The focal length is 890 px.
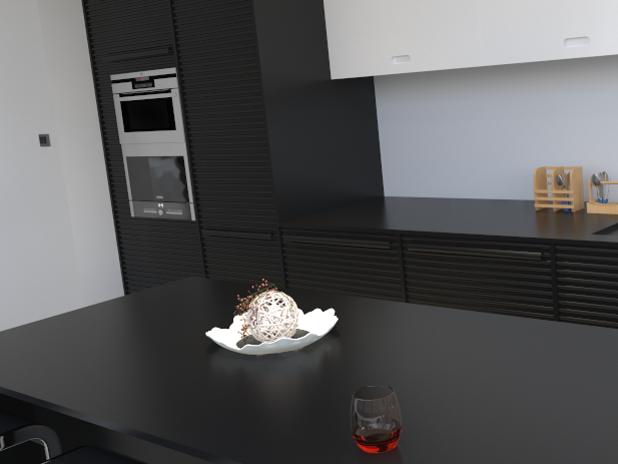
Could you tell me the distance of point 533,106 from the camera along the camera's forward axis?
4.17 metres

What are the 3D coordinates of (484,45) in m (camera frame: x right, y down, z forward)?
(0.78, -0.83, 3.91)

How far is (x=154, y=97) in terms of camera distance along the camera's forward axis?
4.82 meters

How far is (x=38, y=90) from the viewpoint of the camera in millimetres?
5150

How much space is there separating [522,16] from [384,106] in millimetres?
1209

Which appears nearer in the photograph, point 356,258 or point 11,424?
point 11,424

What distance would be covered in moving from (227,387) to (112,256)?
11.4ft

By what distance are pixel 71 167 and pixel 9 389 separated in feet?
10.1

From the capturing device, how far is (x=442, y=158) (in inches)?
182

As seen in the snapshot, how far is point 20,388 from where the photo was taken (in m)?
2.24

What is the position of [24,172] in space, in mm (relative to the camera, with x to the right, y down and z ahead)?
(-1684, -352, 5458)

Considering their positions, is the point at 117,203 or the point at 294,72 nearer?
the point at 294,72

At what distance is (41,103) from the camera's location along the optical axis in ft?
16.9

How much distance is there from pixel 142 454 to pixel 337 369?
0.72 meters

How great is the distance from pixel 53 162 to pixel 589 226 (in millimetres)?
3113

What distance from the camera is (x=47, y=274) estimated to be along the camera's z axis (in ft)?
18.0

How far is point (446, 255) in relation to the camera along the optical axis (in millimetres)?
3692

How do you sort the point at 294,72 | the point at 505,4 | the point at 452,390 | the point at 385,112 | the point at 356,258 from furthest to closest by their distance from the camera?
the point at 385,112 > the point at 294,72 > the point at 356,258 > the point at 505,4 > the point at 452,390

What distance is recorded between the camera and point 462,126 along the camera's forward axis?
14.7ft

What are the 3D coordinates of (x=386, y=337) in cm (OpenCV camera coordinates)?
(20, 27, 231)

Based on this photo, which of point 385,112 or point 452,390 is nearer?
point 452,390

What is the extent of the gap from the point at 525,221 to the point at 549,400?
2036 millimetres

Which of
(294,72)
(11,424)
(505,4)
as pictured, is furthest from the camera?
(294,72)
